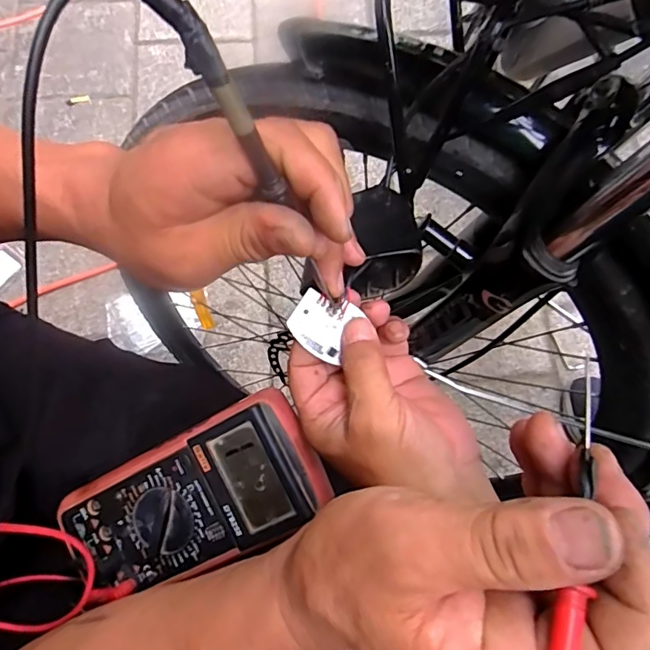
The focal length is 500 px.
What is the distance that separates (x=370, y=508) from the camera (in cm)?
18.5

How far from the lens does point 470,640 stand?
166 millimetres

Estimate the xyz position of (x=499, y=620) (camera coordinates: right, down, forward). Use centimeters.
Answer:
(5.9, 10.1, 17.0)

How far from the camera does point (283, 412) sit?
1.022ft

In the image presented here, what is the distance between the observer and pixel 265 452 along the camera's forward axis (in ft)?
1.01

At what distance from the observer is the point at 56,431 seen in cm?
35.7

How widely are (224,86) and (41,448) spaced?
29.6 cm

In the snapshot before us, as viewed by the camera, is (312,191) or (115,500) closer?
(312,191)

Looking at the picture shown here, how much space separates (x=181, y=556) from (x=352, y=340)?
184 millimetres

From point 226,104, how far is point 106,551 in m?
0.30

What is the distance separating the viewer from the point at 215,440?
0.32 m

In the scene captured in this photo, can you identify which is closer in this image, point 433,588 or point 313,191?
point 433,588

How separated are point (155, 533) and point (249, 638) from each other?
135 mm

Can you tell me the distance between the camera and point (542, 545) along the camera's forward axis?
0.521 feet

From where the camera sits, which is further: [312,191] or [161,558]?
[161,558]

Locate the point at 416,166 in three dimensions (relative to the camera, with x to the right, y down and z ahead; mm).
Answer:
(53, -92, 291)

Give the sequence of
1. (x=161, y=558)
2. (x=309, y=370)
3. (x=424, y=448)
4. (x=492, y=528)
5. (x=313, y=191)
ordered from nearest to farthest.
(x=492, y=528) → (x=313, y=191) → (x=424, y=448) → (x=309, y=370) → (x=161, y=558)

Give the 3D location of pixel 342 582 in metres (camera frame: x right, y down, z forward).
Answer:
(0.006, 0.095, 0.184)

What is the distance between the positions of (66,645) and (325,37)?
0.39 meters

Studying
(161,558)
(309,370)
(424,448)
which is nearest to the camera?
(424,448)

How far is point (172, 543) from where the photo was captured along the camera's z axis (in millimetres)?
325

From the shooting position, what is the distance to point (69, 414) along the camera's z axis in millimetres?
363

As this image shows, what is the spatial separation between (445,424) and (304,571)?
12.4cm
